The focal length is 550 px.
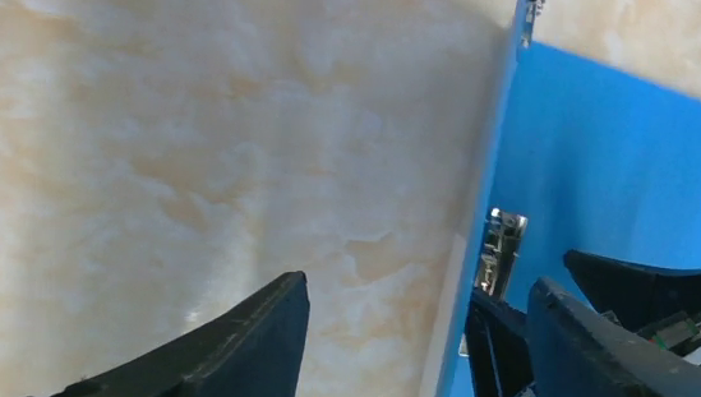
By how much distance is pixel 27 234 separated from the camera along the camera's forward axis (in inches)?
11.35

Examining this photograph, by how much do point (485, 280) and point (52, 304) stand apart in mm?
249

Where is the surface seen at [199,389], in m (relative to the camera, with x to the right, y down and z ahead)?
(-0.021, 0.028, 0.081)

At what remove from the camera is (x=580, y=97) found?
1.168ft

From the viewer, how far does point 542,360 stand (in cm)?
12.5

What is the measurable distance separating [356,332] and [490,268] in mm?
98

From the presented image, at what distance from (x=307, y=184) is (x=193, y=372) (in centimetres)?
23.7

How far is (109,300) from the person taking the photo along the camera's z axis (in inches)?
11.92

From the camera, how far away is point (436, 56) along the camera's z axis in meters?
0.326

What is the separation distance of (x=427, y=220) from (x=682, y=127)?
0.695 ft

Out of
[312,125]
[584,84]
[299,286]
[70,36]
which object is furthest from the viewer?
[584,84]

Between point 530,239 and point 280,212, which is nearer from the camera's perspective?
point 280,212

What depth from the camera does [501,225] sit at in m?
0.354

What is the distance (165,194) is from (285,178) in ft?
0.206

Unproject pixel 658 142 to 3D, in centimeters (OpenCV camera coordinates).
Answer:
(22.4, -4.1, 38.0)

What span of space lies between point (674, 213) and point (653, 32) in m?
0.136

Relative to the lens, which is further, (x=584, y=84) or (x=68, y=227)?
(x=584, y=84)

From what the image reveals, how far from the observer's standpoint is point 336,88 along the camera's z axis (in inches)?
12.39

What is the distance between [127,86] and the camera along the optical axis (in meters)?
0.288

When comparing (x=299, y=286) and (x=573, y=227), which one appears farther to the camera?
(x=573, y=227)

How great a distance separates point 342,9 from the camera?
1.012ft

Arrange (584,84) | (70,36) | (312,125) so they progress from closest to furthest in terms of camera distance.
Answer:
(70,36) < (312,125) < (584,84)

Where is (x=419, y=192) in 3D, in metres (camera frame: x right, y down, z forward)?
(0.043, -0.004, 0.338)
